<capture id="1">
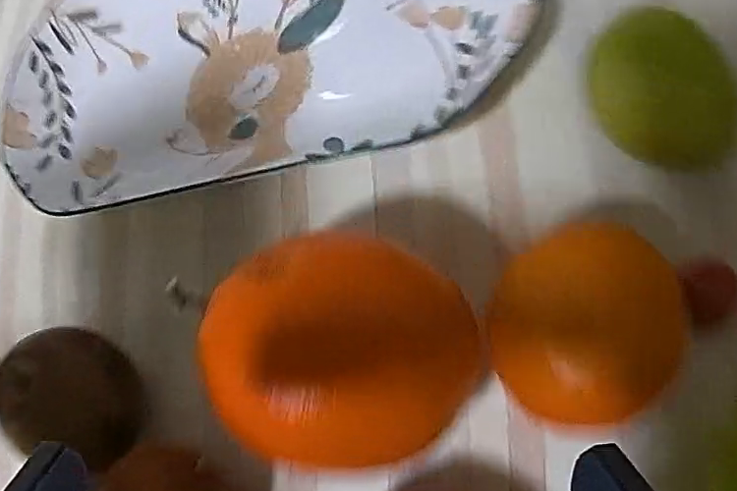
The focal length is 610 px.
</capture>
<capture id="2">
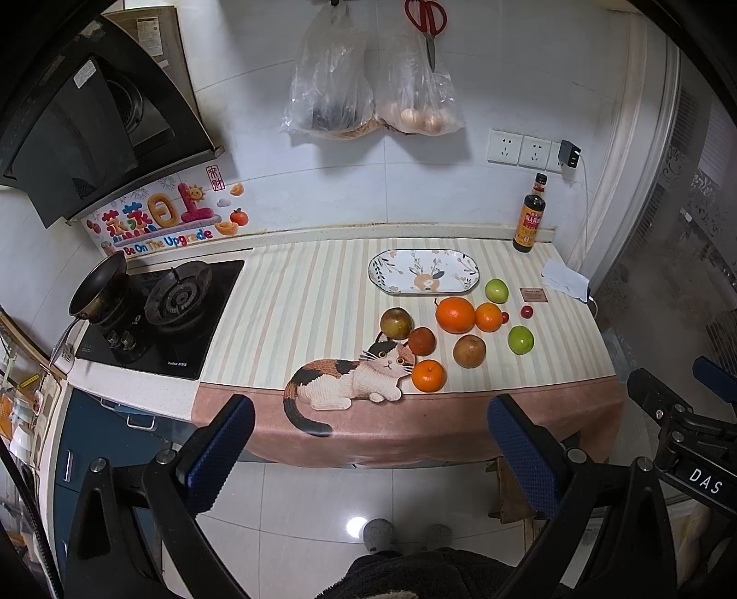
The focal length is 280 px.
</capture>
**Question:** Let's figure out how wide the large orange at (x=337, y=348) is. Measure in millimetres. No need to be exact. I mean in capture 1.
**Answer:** Around 82 mm, I'd say.

